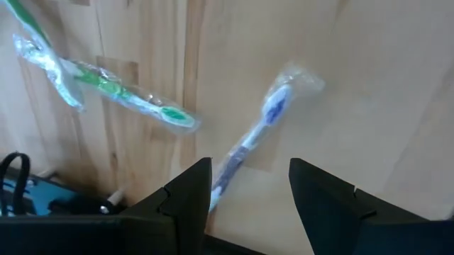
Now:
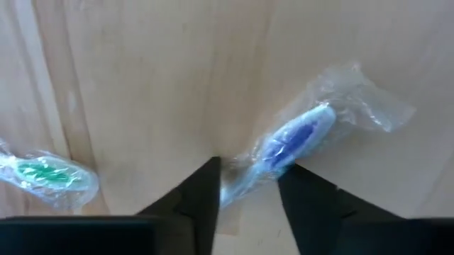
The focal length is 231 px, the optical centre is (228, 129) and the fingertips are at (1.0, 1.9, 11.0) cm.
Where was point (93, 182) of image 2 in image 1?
[194, 123]
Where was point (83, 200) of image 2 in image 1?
[184, 132]
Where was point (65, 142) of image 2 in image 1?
[182, 98]
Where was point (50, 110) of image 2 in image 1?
[179, 81]
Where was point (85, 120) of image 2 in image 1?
[196, 89]
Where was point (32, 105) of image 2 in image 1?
[171, 76]
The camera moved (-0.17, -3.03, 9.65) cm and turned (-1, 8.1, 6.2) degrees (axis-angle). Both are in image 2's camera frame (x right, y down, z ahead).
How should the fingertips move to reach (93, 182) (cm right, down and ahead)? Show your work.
In image 1: (194, 123)
Lens distortion: small
Without the rotation = (194, 123) rotated by (1, -8.1, -6.2) degrees = (159, 124)
Disparity in x = 159 - 93 = 66 px
Pixels from centre = 159 - 228 = -69 px
Depth = (focal length × move right - pixels from centre × move ahead) / disparity = (231 × (-0.17) - (-69) × 9.65) / 66 = (-39.27 - (-665.85)) / 66 = 626.58 / 66 = 9.5 cm
Right of the camera = (x - centre x) × depth / focal length = (93 - 228) × 9.5 / 231 = -5.6 cm
Down from the camera = (y - centre y) × depth / focal length = (182 - 129) × 9.5 / 231 = 2.2 cm
From the fingertips = (right, down, depth) - fingertips = (-5.6, 2.2, 9.5) - (1.0, 1.9, 11.0) = (-6.6, 0.3, -1.5) cm
Is that point where the fingertips would close? no
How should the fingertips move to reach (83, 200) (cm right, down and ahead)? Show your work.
In image 1: (184, 132)
Lens distortion: small
Without the rotation = (184, 132) rotated by (1, -8.1, -6.2) degrees = (149, 135)
Disparity in x = 149 - 83 = 66 px
Pixels from centre = 149 - 228 = -79 px
Depth = (focal length × move right - pixels from centre × move ahead) / disparity = (231 × (-0.17) - (-79) × 9.65) / 66 = (-39.27 - (-762.35)) / 66 = 723.08 / 66 = 11.0 cm
Right of the camera ≈ -7.0 cm
Down from the camera ≈ 3.5 cm
From the fingertips = (right, down, depth) - fingertips = (-7.0, 3.5, 11.0) - (1.0, 1.9, 11.0) = (-8.0, 1.6, 0.0) cm
Is that point where the fingertips would close? no
